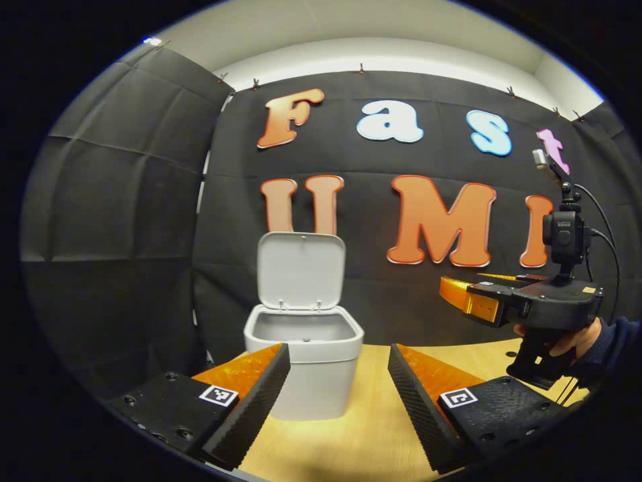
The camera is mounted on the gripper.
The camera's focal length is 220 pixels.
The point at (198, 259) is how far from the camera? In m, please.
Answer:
Roughly 0.840 meters from the viewpoint.
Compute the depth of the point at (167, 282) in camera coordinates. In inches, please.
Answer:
26.3 inches or so.
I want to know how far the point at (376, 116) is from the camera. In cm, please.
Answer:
Maybe 69.9 centimeters.
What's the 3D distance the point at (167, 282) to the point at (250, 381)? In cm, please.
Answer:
roughly 81.6 centimeters
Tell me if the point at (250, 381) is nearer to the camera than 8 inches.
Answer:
yes
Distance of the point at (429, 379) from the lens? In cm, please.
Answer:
8.1 centimeters.
